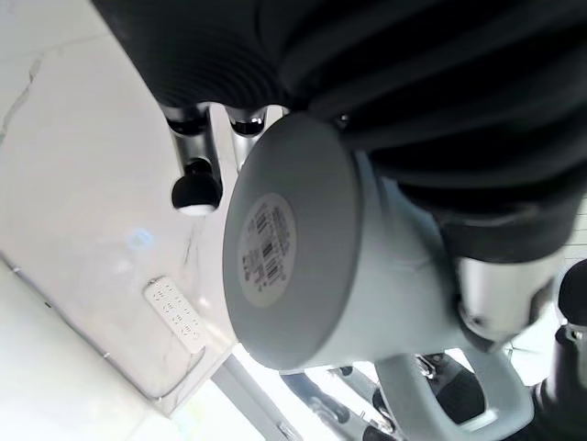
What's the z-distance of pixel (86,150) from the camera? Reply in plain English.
Estimated at 24 inches.
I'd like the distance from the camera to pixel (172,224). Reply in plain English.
The camera is 28 inches from pixel (172,224).
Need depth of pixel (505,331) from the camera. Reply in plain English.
I'd estimate 3 inches.
